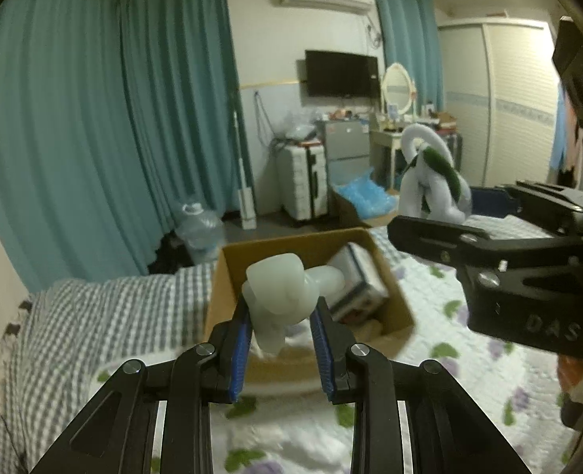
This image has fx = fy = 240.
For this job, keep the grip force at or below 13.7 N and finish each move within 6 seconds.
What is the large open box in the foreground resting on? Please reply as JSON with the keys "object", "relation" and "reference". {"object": "open cardboard box", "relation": "on", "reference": "floral-patterned sheet"}
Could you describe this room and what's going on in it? This looks like a bedroom with teal curtains, a dark screen up on the wall and an oval mirror on a table at the back. In front, a black two-fingered gripper is at work above a pale sheet with a flower pattern. A grey checked cloth lies off to the left, and assorted belongings are gathered near the far wall.
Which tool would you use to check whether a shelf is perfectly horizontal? A spirit level
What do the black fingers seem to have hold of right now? A crumpled white, plastic-looking item
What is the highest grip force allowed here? 13.7 N
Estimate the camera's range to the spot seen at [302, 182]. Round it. 1.77 m
